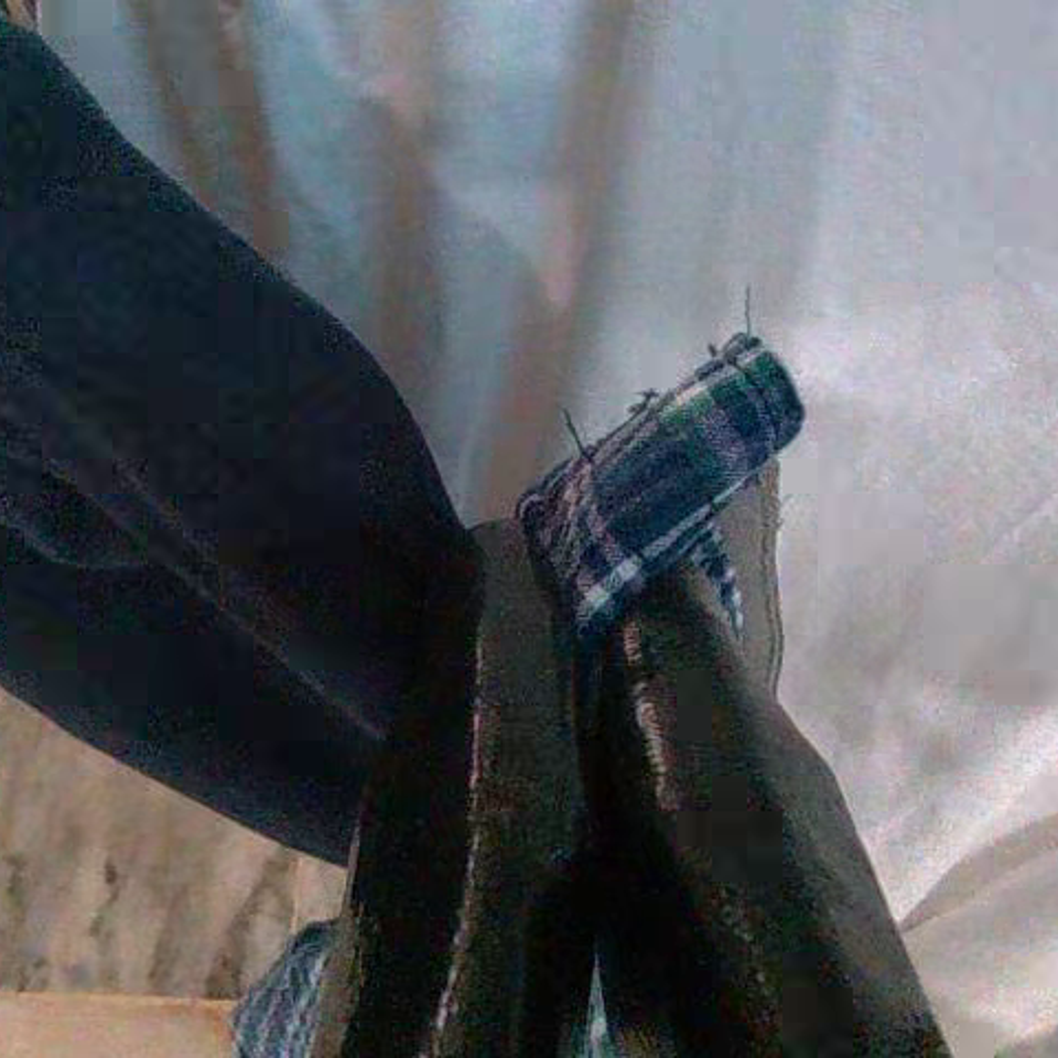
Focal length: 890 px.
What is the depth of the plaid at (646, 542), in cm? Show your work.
Actual size ≈ 2.1 cm
Opposite edges: (562, 600), (782, 449)
Size in pixels = sqrt((782 - 562)^2 + (600 - 449)^2) = 267 px
Distance = focal length * actual size / size in pixels = 890 * 2.1 / 267 = 7.0 cm
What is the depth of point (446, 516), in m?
0.096
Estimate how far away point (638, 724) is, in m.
0.064
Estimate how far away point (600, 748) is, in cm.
6.7
